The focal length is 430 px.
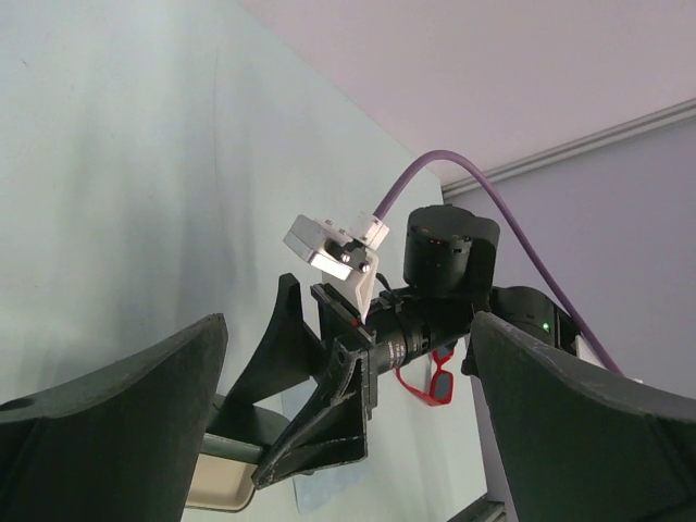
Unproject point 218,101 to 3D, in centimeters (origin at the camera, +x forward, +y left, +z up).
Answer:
(46.8, 14.8, 18.0)

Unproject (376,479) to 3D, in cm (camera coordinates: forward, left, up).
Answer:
(55.2, -3.3, -28.0)

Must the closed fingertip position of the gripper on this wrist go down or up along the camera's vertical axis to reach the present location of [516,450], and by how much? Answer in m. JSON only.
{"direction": "down", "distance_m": 0.031}

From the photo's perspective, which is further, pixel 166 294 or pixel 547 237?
pixel 547 237

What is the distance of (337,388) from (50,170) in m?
0.260

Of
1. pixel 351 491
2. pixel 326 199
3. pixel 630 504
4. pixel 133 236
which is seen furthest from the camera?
pixel 326 199

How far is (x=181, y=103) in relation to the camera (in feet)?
1.392

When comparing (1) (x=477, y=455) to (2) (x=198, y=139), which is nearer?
(2) (x=198, y=139)

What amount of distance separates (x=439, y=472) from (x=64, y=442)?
0.739 m

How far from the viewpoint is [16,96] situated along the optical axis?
30.0cm

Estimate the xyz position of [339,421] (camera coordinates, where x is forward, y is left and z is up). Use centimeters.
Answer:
(29.8, 0.8, -11.0)

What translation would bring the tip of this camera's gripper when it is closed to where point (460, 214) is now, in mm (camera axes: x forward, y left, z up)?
(174, -85, 56)

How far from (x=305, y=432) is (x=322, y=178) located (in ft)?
1.318

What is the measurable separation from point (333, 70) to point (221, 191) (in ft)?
1.118

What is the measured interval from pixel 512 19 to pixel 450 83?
5.52 inches

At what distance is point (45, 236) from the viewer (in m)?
0.294

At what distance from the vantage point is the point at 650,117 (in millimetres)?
868

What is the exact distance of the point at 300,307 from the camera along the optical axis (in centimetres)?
34.4

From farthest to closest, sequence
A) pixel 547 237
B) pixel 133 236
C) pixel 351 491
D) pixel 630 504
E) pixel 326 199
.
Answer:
pixel 547 237 > pixel 326 199 > pixel 351 491 > pixel 133 236 > pixel 630 504

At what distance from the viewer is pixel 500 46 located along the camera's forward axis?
0.656m

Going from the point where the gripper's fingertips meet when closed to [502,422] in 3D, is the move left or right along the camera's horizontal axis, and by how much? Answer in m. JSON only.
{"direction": "right", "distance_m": 0.045}

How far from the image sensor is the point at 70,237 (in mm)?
308

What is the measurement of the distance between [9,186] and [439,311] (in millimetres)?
321

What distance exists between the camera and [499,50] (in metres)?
0.663

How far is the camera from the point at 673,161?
84.8 centimetres

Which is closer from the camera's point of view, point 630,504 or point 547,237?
point 630,504

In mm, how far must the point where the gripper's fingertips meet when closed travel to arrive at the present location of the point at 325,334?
183
